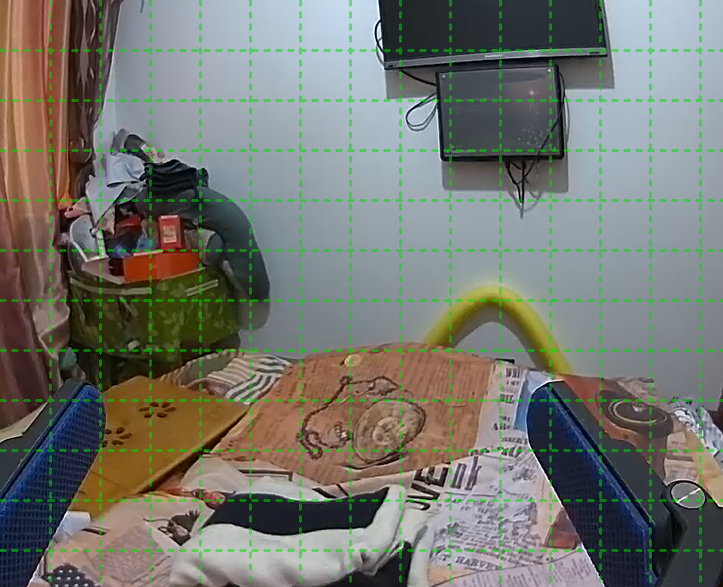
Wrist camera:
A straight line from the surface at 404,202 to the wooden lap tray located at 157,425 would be 1.12 meters long.
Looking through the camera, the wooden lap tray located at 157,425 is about 0.92 meters away.
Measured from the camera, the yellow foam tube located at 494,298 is 1.63 meters away.
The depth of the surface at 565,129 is 1.45 meters.
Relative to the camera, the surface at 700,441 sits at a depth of 0.69 meters.
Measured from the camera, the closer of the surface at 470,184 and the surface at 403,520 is the surface at 403,520.
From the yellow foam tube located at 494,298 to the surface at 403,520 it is 1.25 meters.
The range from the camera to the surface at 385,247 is 1.77 meters.
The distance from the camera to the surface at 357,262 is 1.82 meters.
